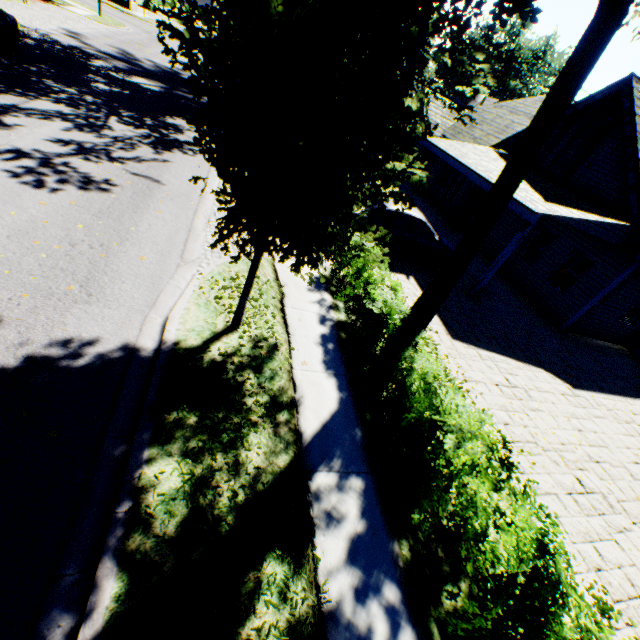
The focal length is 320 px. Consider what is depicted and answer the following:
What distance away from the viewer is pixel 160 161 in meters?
9.98

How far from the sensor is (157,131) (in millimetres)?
11789

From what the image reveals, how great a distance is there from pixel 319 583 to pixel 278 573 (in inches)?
18.6

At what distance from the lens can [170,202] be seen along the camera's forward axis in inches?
328

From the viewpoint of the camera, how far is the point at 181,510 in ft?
11.4

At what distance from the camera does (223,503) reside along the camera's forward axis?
367 cm

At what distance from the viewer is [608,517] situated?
5.97m

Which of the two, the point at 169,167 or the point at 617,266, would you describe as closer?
the point at 169,167

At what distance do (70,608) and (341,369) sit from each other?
4.45 metres

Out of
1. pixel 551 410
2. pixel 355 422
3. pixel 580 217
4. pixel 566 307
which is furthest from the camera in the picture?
pixel 566 307

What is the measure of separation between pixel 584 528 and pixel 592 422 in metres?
3.78

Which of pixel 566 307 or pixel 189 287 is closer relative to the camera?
pixel 189 287

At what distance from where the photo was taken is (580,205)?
36.0 feet

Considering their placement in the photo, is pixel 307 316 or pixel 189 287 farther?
pixel 307 316

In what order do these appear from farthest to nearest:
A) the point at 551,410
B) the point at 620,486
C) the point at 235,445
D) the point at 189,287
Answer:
the point at 551,410 → the point at 620,486 → the point at 189,287 → the point at 235,445

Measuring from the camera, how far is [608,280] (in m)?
11.3

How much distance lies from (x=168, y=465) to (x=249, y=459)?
96cm

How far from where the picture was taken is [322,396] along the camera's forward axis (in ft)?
17.7

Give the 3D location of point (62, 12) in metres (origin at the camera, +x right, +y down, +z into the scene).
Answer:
(-17.00, -20.30, 21.12)

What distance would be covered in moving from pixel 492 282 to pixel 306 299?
10009mm

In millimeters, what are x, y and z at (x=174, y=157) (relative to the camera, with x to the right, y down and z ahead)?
(-4835, -5399, 10633)

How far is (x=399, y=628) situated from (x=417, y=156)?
4.70 m

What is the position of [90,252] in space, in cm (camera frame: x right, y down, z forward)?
(-426, -125, 594)
